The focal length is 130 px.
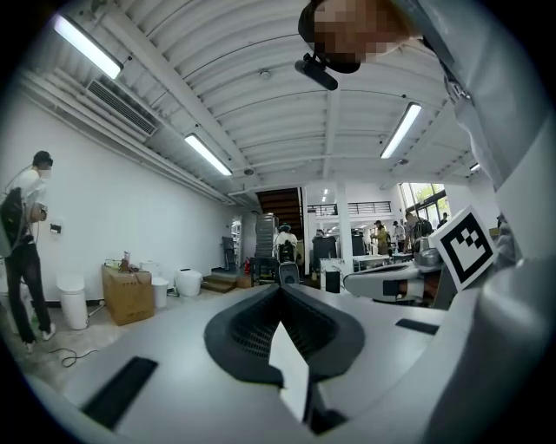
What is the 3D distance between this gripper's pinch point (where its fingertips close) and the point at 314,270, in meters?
3.14

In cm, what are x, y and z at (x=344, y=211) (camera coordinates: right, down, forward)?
(152.0, -24.1, 280.9)

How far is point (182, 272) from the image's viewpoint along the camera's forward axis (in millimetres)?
2278

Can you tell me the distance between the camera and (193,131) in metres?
1.68

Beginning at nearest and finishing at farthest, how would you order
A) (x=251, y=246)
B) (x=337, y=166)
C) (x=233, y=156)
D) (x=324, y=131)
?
1. (x=324, y=131)
2. (x=233, y=156)
3. (x=337, y=166)
4. (x=251, y=246)

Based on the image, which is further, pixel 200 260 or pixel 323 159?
pixel 200 260

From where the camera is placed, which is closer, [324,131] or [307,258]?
[324,131]

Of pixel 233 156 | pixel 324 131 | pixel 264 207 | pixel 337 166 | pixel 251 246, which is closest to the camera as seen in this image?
pixel 324 131

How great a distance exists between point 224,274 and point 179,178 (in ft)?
8.76

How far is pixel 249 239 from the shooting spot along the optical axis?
512.5 centimetres

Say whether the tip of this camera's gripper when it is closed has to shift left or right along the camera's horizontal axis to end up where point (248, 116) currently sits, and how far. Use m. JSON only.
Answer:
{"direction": "left", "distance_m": 0.441}

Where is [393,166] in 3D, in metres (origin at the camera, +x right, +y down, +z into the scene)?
(2.850, -1.374, 2.456)

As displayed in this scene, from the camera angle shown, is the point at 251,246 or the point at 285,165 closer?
the point at 285,165

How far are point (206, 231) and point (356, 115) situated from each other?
4.15 metres

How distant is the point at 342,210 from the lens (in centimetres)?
282.1

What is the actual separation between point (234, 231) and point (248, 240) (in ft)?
2.19

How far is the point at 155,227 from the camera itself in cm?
198.4

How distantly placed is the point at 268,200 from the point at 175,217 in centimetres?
261.0

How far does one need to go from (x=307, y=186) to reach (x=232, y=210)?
9.696 ft

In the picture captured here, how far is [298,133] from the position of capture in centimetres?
192.2

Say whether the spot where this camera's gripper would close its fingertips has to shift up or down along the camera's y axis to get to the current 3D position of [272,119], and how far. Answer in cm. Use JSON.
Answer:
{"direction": "up", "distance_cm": 156.9}

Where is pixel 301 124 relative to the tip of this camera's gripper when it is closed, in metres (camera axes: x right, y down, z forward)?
(0.343, -1.550, 1.614)

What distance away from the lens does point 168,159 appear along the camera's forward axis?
2200mm

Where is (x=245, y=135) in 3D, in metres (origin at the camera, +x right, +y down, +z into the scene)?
(-0.549, -1.451, 1.939)

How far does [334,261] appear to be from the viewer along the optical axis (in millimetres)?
2267

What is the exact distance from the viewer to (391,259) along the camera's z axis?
225.0 cm

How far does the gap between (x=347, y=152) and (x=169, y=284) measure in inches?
179.02
